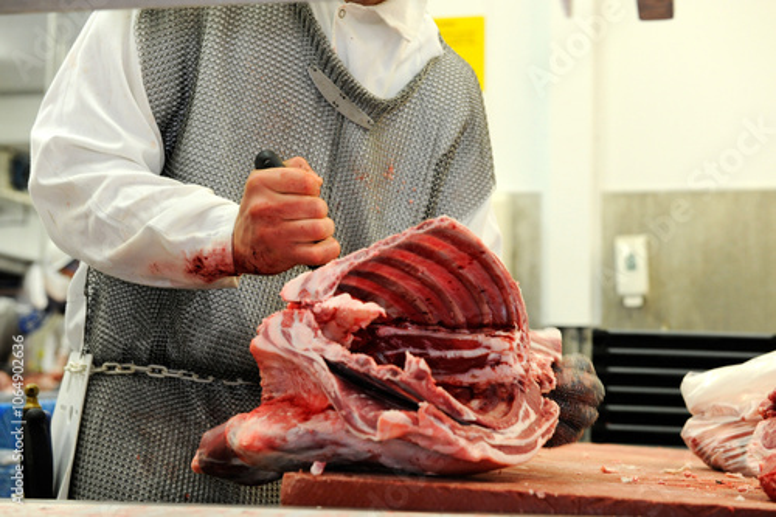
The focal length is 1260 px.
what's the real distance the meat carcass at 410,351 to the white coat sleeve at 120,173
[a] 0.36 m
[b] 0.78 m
[a]
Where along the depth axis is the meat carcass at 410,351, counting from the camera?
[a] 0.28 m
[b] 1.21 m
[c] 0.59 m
[b]
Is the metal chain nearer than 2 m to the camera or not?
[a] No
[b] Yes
[b]
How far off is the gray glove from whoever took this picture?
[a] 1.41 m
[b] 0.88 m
[a]
